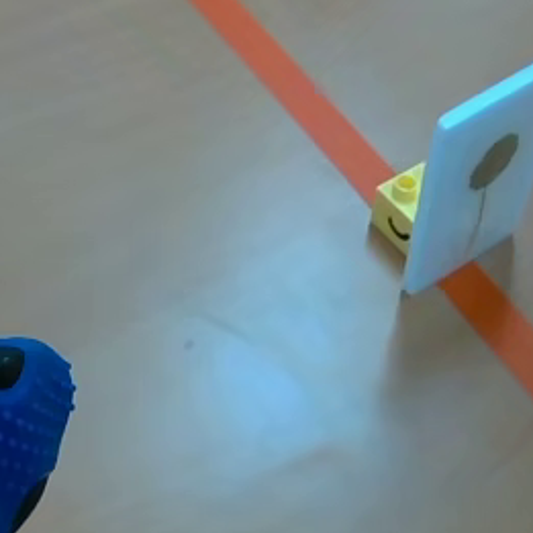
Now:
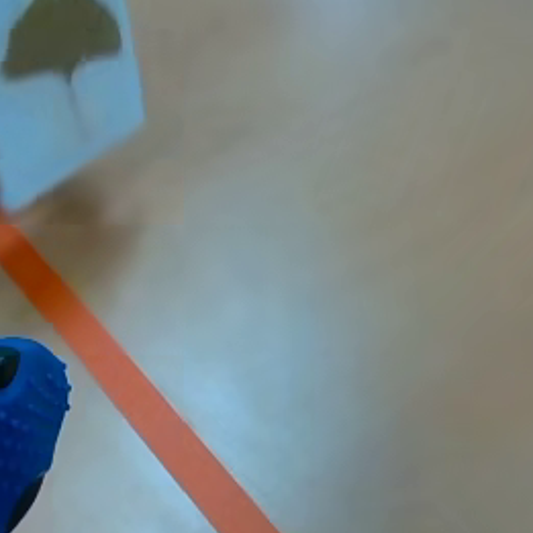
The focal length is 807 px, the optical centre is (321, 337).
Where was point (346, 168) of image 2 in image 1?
out of view
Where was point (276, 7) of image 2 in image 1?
out of view
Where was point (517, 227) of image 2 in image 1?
out of view
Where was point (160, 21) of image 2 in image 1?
out of view
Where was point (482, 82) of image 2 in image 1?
out of view
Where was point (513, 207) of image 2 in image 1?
out of view
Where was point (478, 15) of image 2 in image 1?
out of view
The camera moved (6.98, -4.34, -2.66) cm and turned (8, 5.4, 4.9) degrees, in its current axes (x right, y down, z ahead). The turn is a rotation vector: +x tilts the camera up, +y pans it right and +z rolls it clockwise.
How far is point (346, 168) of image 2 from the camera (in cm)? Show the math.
In image 1: out of view, so can't triangulate
Depth ≈ 45.0 cm
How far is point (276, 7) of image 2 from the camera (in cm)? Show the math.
In image 1: out of view, so can't triangulate
Depth ≈ 54.0 cm
